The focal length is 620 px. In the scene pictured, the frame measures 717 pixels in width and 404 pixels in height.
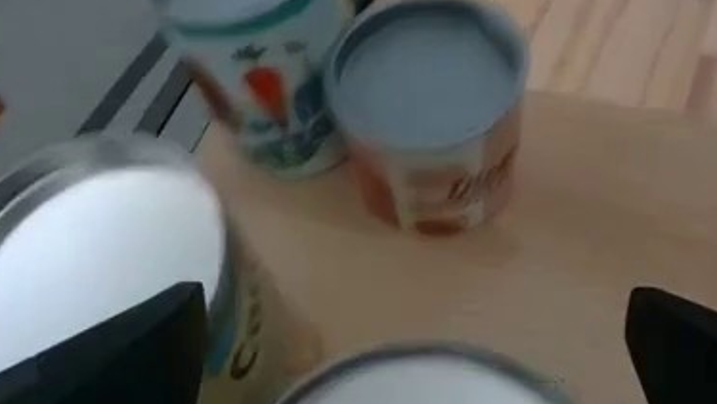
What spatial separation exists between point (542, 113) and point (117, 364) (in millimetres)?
210

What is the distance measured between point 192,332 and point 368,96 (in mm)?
122

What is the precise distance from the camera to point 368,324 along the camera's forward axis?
0.216m

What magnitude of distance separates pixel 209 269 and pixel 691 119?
199 mm

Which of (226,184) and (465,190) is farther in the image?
(226,184)

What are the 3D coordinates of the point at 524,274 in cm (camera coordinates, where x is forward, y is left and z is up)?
(21.5, -5.8, -2.5)

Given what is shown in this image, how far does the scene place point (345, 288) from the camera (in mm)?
225

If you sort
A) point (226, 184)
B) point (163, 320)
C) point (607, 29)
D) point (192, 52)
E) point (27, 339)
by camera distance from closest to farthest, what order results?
point (163, 320)
point (27, 339)
point (192, 52)
point (226, 184)
point (607, 29)

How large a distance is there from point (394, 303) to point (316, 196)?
0.056 meters

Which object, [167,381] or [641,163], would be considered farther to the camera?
[641,163]

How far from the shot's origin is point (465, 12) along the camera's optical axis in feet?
0.688

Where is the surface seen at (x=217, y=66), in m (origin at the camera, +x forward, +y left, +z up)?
(0.200, 0.045, 0.043)

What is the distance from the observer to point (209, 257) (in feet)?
0.408

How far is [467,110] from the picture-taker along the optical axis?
0.626 feet

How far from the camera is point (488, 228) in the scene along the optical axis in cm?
22.7

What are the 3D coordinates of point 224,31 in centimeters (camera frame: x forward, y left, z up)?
(18.7, 4.0, 5.1)

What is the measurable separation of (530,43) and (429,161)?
0.311 metres

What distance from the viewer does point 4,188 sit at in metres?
0.142

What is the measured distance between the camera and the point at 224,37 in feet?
0.620

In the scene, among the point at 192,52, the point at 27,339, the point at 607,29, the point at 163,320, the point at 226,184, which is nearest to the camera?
the point at 163,320

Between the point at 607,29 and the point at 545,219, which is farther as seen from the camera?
the point at 607,29

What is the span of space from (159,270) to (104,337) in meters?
0.045

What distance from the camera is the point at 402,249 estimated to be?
0.749 feet
